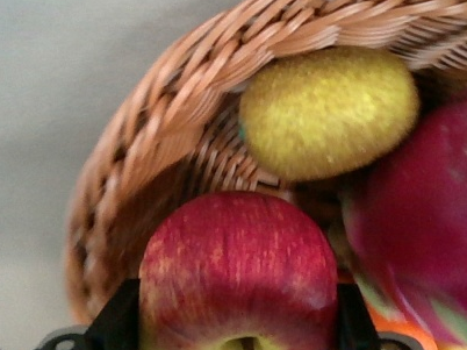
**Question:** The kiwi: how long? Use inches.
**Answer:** 3 in

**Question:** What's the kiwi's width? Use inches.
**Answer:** 2 in

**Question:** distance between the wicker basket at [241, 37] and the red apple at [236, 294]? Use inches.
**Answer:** 3 in

